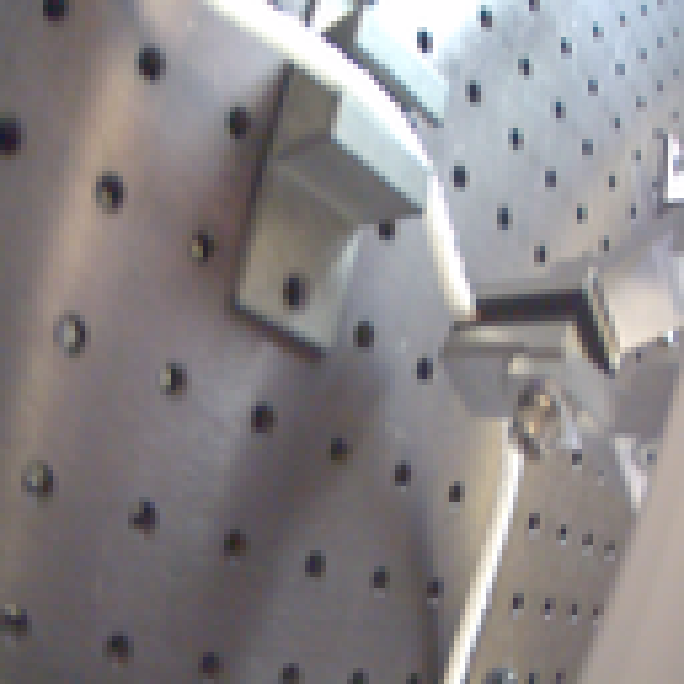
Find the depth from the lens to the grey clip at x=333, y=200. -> Approximately 141 millimeters.
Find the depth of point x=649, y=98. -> Approximately 275 millimeters.
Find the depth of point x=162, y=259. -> Approximately 121 millimeters.
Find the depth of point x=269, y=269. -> Approximately 133 millimeters.
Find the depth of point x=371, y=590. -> Approximately 160 millimeters.
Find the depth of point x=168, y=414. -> Approximately 123 millimeters.
